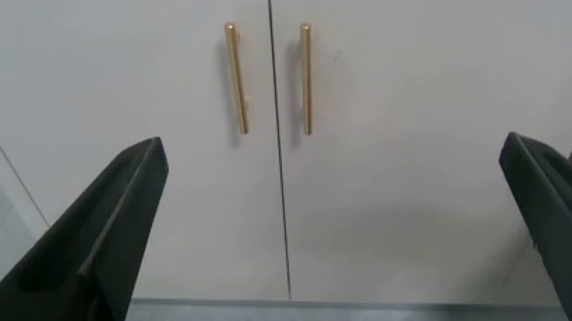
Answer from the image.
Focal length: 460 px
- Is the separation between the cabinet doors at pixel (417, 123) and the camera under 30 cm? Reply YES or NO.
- NO.
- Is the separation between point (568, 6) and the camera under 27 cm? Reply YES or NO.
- NO.
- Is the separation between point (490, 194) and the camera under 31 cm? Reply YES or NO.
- NO.
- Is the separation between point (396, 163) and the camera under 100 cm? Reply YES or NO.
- YES.
